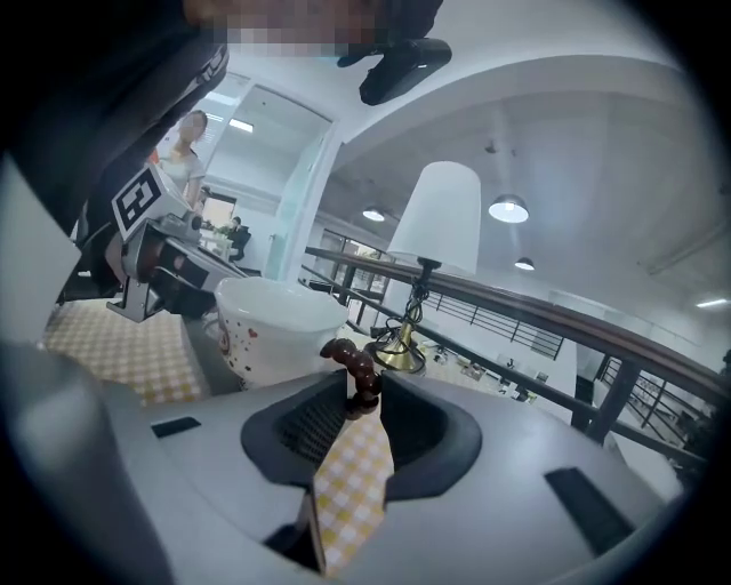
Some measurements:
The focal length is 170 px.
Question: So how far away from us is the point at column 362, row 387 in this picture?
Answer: 9.8 centimetres

